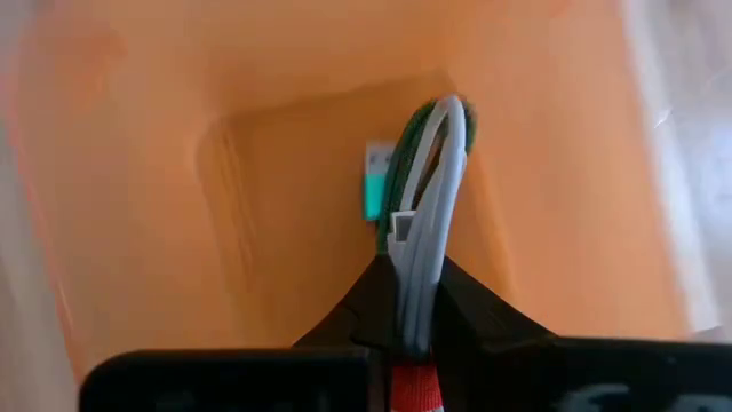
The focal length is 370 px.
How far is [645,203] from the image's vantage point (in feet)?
0.49

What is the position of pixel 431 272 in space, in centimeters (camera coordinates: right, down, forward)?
(1.4, 1.6, 8.8)

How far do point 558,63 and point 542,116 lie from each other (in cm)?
2.2

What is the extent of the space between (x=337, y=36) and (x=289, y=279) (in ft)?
0.30

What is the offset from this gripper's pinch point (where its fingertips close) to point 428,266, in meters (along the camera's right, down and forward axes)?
(0.002, -0.005, -0.024)

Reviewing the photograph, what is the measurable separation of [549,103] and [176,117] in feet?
0.46

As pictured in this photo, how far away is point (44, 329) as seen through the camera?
5.11 inches

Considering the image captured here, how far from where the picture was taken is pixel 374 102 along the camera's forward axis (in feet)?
0.46

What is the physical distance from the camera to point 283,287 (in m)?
0.14

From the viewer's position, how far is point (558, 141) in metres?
0.15

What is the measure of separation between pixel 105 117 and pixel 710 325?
0.25m

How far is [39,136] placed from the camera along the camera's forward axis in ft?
0.43

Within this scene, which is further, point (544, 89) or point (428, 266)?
point (544, 89)

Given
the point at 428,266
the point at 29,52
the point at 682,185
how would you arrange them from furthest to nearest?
the point at 682,185 > the point at 29,52 > the point at 428,266

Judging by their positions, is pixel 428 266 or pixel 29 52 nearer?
pixel 428 266

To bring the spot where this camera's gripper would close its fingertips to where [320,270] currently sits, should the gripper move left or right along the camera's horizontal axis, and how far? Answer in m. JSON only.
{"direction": "left", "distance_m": 0.030}

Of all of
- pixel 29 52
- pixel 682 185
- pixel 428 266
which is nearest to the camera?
pixel 428 266

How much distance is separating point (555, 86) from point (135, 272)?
0.17 meters

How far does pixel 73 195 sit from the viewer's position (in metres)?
0.13

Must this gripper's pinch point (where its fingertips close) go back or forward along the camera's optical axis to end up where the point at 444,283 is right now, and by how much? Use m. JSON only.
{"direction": "back", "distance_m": 0.026}

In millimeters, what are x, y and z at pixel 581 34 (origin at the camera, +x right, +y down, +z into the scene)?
(83, -69, 147)

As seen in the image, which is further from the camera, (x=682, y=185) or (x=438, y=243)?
(x=682, y=185)

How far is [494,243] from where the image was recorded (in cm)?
14.4

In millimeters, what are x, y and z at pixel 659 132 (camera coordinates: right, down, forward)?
(116, -30, 149)

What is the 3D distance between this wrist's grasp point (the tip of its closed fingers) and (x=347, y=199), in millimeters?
42

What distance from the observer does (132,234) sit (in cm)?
13.2

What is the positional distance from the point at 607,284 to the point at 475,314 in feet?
0.36
